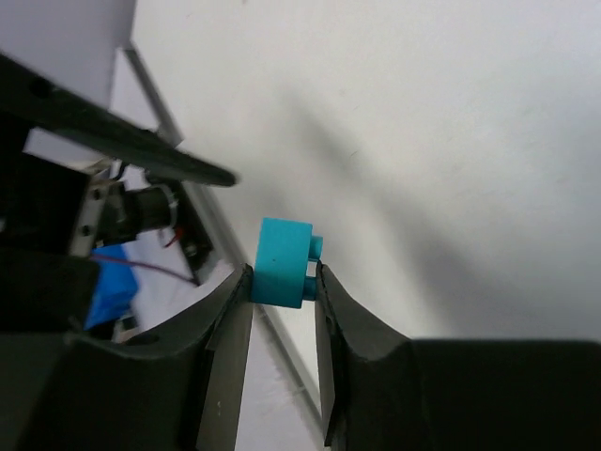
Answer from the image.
Which has the lower depth value, pixel (365,56) or the teal brick? teal brick
What's the depth to pixel (23,436)? (in centimetres) Leave out the unit. 2.9
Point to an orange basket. No orange basket visible.
Between pixel (144,157) and pixel (248,165), what's closest to the camera? pixel (144,157)
